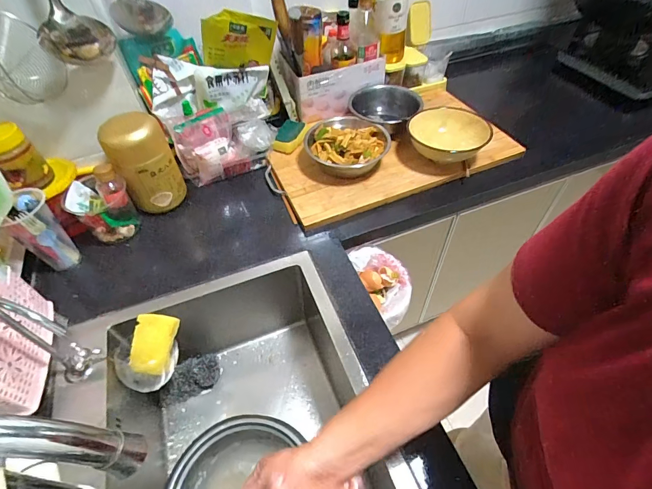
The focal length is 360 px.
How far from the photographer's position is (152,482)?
2.043ft

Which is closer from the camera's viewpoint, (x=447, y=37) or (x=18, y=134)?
(x=18, y=134)

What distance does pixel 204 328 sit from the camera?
2.474ft

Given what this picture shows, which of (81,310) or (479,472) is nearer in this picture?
(479,472)

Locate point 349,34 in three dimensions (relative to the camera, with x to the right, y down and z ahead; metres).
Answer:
(0.055, -0.496, 0.853)

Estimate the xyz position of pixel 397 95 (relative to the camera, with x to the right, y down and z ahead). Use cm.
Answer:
(18.4, -38.2, 92.8)

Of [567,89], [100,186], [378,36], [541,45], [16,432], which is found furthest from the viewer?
[541,45]

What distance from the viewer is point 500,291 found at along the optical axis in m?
0.339

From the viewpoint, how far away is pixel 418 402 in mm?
363

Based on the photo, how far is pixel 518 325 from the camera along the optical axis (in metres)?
0.333

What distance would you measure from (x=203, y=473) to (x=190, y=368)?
18.3cm

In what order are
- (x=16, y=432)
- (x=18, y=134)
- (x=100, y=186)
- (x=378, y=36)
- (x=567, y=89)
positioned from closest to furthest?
(x=16, y=432) → (x=18, y=134) → (x=100, y=186) → (x=378, y=36) → (x=567, y=89)

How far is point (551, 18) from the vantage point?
4.034 ft

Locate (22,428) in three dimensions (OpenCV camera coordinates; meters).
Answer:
(-0.169, 0.103, 0.201)

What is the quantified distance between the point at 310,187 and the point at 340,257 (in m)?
0.181

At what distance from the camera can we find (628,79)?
1.013 m

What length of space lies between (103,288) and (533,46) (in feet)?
4.708

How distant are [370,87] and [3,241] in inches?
33.51

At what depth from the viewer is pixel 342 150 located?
30.74 inches

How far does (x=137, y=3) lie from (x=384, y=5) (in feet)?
1.782

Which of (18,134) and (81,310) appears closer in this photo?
(18,134)

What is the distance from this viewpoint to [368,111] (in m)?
0.908

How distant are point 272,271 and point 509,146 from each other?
62.1 centimetres
